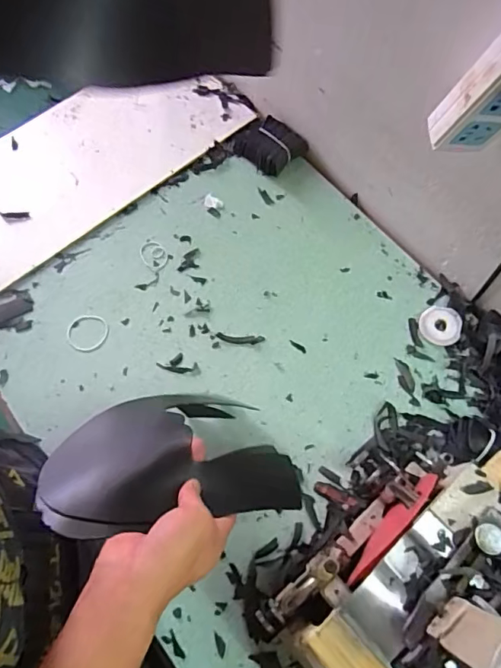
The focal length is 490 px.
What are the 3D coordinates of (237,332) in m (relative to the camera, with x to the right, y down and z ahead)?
(-0.017, -0.002, 0.631)

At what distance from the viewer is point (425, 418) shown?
58.8 cm

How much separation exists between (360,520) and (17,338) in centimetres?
47.5

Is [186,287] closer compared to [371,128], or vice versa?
[371,128]

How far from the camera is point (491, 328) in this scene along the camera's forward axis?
0.60 metres

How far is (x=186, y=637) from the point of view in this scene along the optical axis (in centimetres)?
51.1

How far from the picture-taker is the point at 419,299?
0.64m

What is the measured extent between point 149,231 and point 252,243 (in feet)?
0.47

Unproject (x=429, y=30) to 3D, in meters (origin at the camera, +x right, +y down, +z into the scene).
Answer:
(0.184, -0.314, 0.503)

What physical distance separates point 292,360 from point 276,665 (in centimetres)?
33.0

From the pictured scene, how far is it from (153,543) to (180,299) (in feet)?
1.19

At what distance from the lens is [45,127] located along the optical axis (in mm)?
735

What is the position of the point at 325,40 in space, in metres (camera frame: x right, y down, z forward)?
(0.085, -0.333, 0.553)

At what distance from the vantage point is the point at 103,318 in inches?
25.20

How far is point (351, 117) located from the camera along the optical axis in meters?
0.60

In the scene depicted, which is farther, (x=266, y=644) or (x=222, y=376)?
(x=222, y=376)

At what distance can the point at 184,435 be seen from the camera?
46.1 cm

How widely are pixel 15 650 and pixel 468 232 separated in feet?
1.89

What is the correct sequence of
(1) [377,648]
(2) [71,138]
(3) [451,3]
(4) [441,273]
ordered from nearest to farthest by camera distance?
(1) [377,648], (3) [451,3], (4) [441,273], (2) [71,138]

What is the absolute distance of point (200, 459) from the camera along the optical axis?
448mm

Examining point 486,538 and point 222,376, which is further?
point 222,376

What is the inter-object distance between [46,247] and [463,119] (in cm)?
53.0

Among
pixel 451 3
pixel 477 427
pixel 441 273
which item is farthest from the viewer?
pixel 441 273
